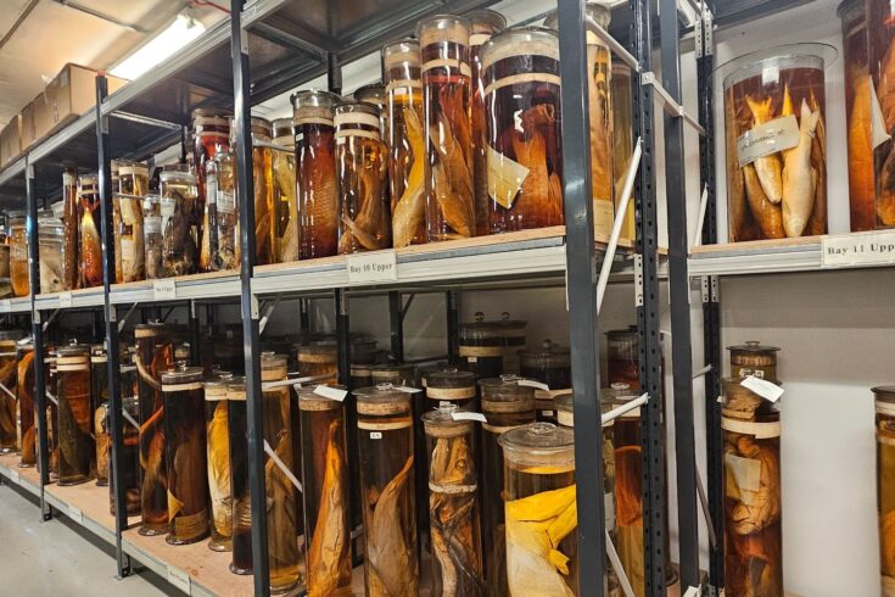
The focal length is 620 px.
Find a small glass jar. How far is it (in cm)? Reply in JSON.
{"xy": [315, 172], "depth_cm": 148.6}
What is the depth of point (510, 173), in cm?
110.3
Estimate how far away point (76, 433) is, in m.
2.761
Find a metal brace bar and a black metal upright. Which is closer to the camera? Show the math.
Metal brace bar: at (670, 101), depth ≈ 135.7 cm
Black metal upright: at (111, 319), depth ≈ 223.9 cm
Depths: 135.7 < 223.9
Closer: metal brace bar
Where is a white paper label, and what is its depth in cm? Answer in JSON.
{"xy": [767, 139], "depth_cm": 130.8}
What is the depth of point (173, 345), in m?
2.249
